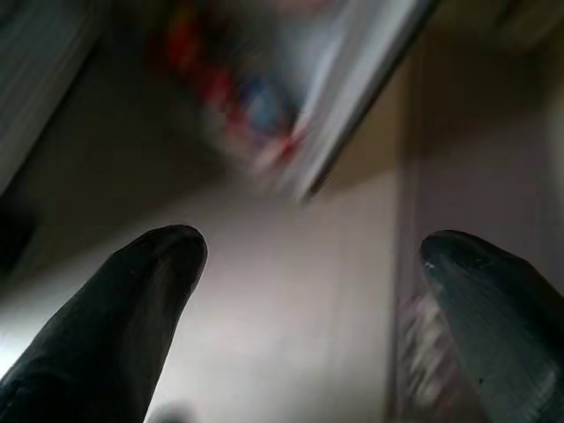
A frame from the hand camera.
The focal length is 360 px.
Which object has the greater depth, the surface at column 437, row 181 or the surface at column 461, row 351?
the surface at column 437, row 181
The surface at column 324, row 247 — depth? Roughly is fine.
roughly 0.77 m
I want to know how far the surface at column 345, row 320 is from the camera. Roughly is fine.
roughly 0.72 m
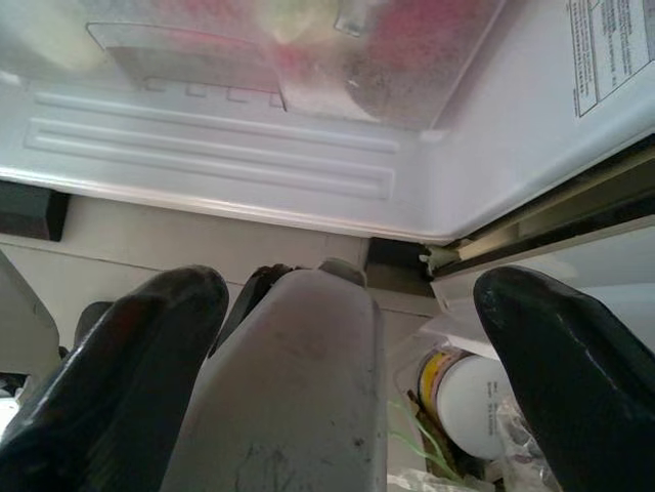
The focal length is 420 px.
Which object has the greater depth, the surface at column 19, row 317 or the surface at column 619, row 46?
the surface at column 19, row 317
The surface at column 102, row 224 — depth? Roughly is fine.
roughly 0.57 m
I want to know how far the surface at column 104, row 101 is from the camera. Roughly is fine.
roughly 0.48 m
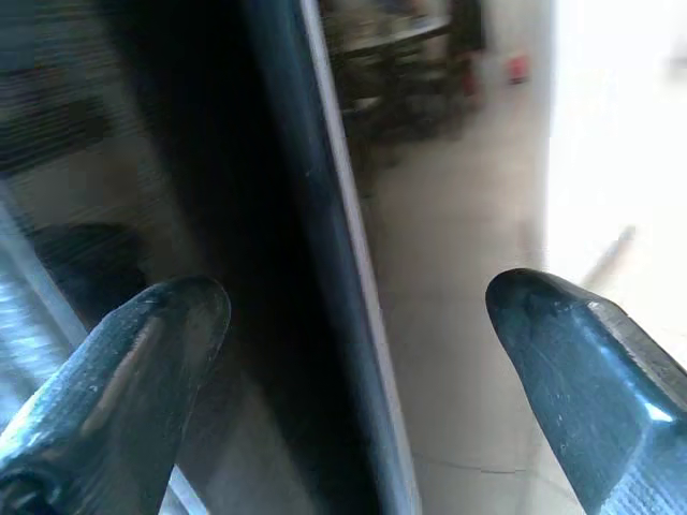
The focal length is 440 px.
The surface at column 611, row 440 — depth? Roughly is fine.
roughly 0.06 m
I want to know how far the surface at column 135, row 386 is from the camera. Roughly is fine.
roughly 0.06 m
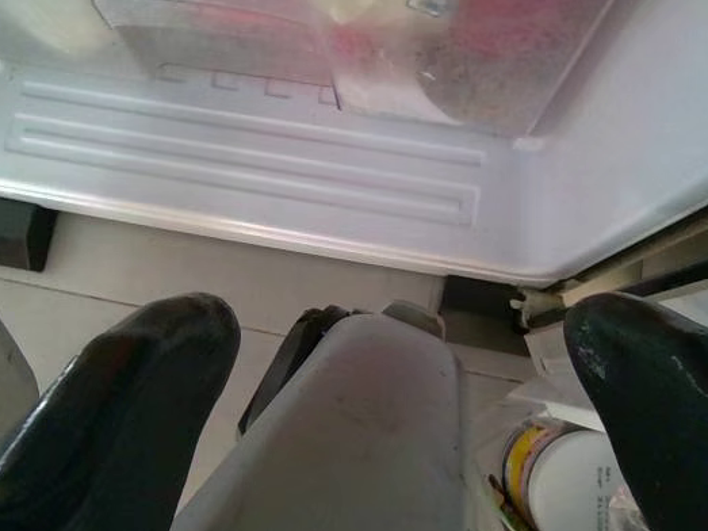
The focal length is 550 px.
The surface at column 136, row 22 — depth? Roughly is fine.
roughly 0.41 m
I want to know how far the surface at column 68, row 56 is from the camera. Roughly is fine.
roughly 0.49 m
